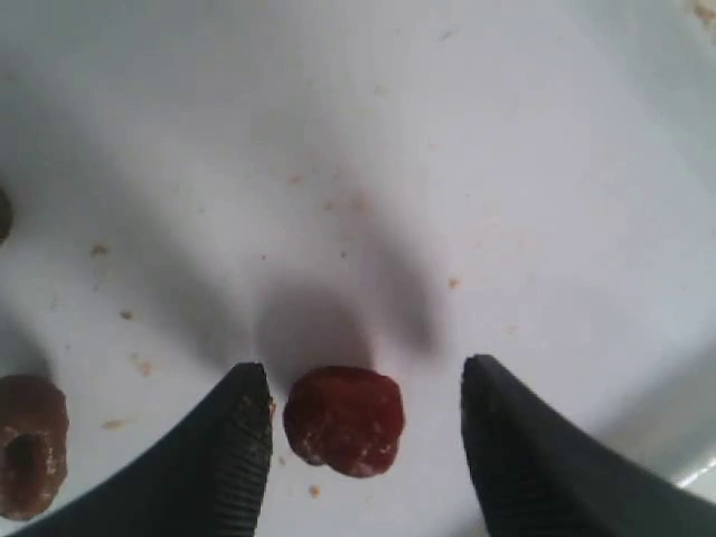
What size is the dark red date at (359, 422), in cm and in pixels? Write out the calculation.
True size ≈ 2.6 cm
Opposite edges: (286, 404), (400, 433)
Size in pixels = √((400 - 286)² + (433 - 404)²) = 118 px
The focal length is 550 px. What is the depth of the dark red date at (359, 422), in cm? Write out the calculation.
Depth = focal length × true size / size in pixels = 550 × 2.6 / 118 = 12.1 cm
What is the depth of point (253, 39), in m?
0.12
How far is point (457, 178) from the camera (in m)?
0.12
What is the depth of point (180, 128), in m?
0.12
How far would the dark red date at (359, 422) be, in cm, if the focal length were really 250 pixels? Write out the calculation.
Depth = focal length × true size / size in pixels = 250 × 2.6 / 118 = 5.5 cm
